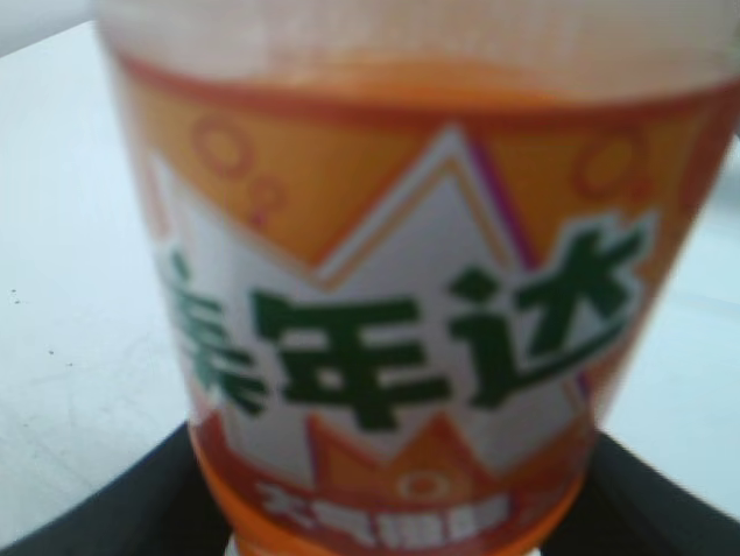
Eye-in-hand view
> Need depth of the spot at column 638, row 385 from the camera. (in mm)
about 240 mm
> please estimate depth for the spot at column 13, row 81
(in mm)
about 439 mm
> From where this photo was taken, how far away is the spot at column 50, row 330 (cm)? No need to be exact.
about 25 cm
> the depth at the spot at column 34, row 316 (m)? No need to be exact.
about 0.25 m
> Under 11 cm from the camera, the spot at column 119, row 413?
no
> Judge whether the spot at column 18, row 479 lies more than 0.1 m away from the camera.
yes
